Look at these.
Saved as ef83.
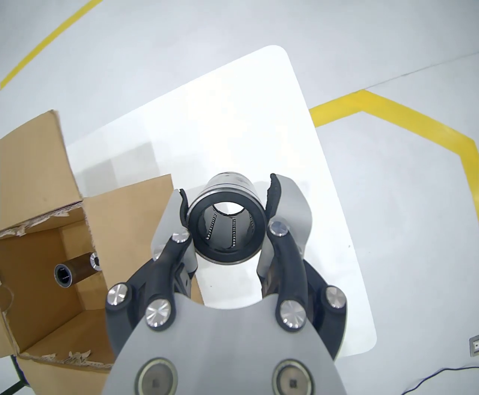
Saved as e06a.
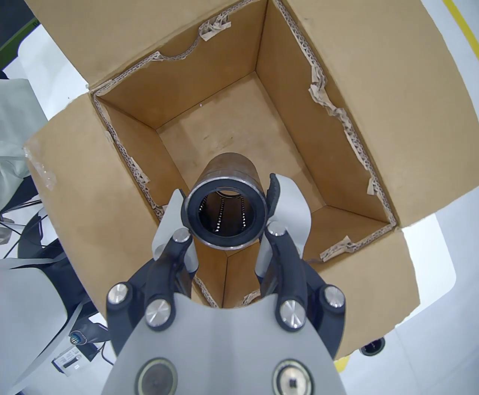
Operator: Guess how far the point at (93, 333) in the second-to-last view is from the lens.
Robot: The photo places the point at (93, 333) in the second-to-last view at a depth of 12.1 inches.
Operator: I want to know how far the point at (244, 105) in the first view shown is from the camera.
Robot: The range from the camera to the point at (244, 105) in the first view shown is 13.0 inches.
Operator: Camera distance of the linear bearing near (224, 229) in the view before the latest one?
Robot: The linear bearing near (224, 229) in the view before the latest one lies at roughly 5.0 inches from the camera.
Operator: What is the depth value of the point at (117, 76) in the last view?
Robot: Looking through the camera, the point at (117, 76) in the last view is about 7.3 inches away.
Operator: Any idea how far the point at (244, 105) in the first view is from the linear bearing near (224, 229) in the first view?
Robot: As the crow flies, the point at (244, 105) in the first view to the linear bearing near (224, 229) in the first view is 10.9 inches.
